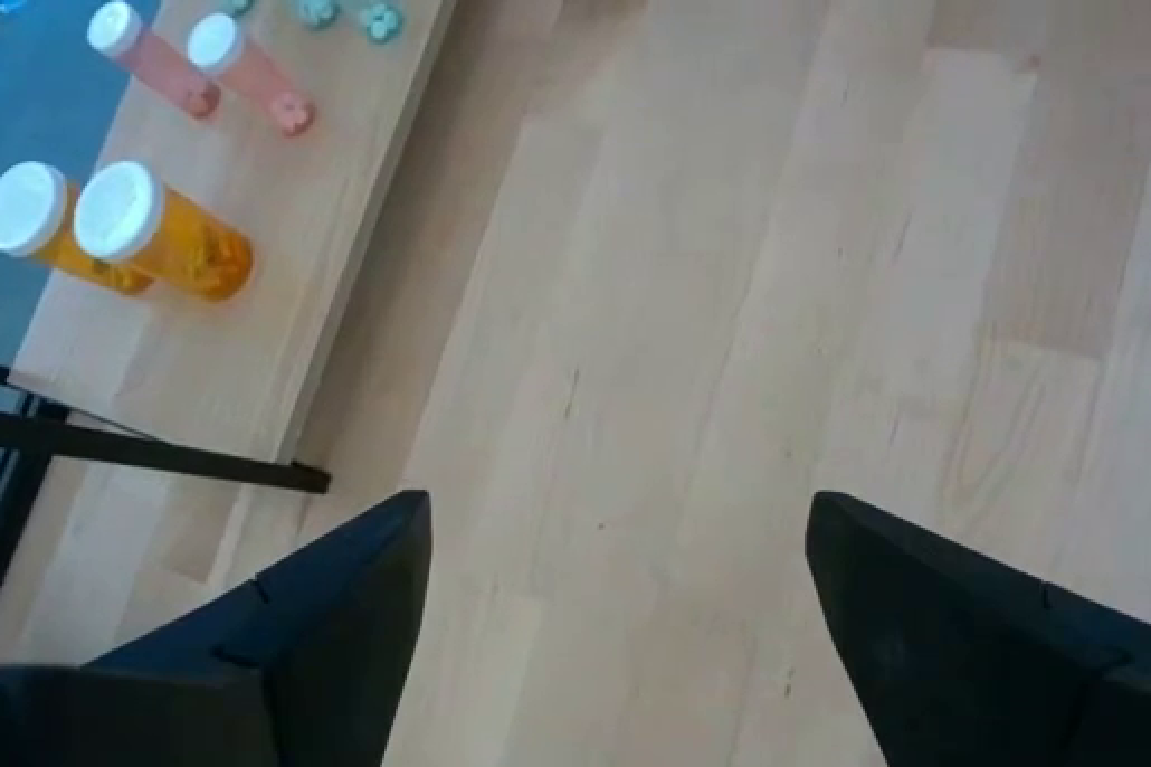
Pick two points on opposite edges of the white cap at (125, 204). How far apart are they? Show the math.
Actual span ~ 4.4 cm
Edge pixels: (82, 248), (153, 177)
Apparent span = sqrt((153 - 82)**2 + (248 - 177)**2) = 100 px
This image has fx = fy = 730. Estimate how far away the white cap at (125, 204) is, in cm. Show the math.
Distance from the camera = focal length * actual span / apparent span = 730 * 4.4 / 100 = 32.1 cm
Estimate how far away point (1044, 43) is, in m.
0.313
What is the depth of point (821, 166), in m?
0.332
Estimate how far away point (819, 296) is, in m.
0.320
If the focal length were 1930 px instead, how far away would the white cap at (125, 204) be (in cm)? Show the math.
Distance from the camera = focal length * actual span / apparent span = 1930 * 4.4 / 100 = 84.9 cm
